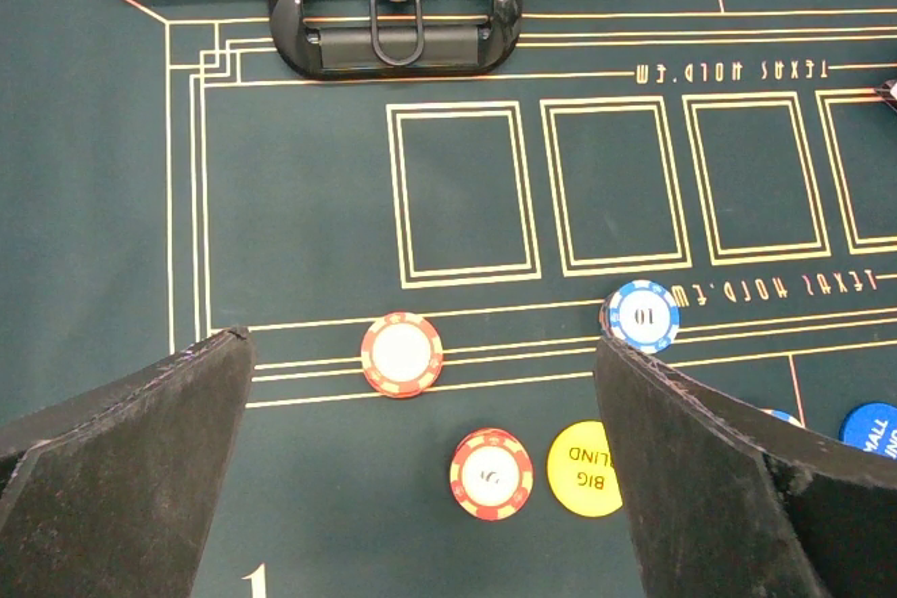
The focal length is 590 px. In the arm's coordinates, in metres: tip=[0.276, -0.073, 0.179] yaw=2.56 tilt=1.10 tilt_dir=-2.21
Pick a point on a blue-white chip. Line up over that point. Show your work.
Blue-white chip: at (640, 307)
Where the gripper would land: (396, 373)
Error right in the picture: about 0.131 m
Error up in the picture: about 0.039 m
Picture right, in the arm's axes = (cos(yaw), sin(yaw)) = (cos(2.56), sin(2.56)) = (-0.836, 0.549)
Picture up, in the arm's axes = (-sin(yaw), cos(yaw)) = (-0.549, -0.836)
Move = error right * picture right + error up * picture up = 0.131 * (-0.836, 0.549) + 0.039 * (-0.549, -0.836) = (-0.131, 0.039) m
Goal = tip + move = (0.276, -0.073) + (-0.131, 0.039) = (0.145, -0.034) m
Distance to move = sqrt((-0.131)^2 + 0.039^2) = 0.137 m
Lined up before moving (within 0.02 m)? 0.137 >= 0.02, so no
